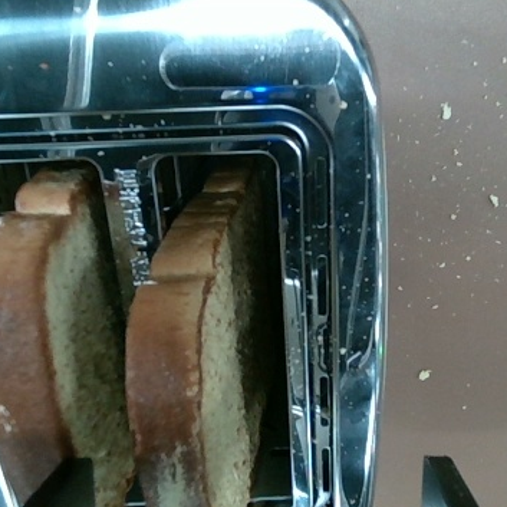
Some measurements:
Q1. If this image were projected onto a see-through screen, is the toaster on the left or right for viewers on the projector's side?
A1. left

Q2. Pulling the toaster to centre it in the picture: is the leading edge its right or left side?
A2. right

